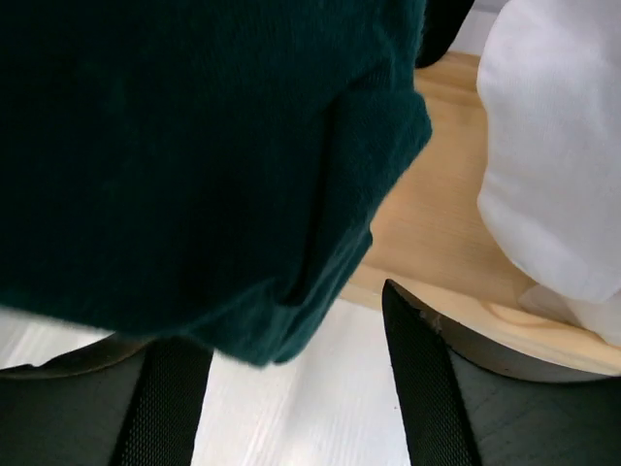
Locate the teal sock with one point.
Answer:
(175, 146)

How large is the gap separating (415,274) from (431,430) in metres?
0.22

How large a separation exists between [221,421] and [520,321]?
8.65 inches

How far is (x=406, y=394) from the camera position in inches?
4.62

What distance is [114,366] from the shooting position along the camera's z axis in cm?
7.1

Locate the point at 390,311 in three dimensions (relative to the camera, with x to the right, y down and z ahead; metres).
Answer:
(0.029, 0.027, 0.138)

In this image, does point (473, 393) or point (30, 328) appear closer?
point (473, 393)

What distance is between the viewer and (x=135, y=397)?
0.07m

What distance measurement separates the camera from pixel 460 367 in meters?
0.08

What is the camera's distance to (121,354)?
0.08m

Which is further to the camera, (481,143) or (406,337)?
(481,143)

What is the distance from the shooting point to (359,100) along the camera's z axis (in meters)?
0.07

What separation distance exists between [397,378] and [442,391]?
44 mm

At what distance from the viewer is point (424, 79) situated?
0.36 m

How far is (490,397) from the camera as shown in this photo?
0.06 metres

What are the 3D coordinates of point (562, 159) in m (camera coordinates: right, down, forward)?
(0.105, -0.032, 0.156)

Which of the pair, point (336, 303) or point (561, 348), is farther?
point (336, 303)

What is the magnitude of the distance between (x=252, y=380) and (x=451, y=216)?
212 millimetres
